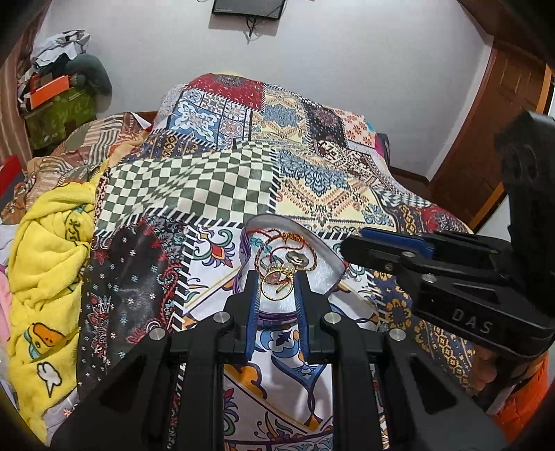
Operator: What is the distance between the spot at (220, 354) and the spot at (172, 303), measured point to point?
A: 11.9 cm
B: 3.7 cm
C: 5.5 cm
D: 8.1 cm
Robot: A
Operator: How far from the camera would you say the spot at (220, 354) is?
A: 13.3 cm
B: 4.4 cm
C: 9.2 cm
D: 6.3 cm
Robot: D
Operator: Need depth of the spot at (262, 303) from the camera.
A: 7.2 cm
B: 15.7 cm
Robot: B
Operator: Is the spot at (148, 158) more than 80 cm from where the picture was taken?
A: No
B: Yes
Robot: A
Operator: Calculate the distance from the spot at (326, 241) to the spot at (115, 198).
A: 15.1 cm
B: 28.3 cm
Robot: B
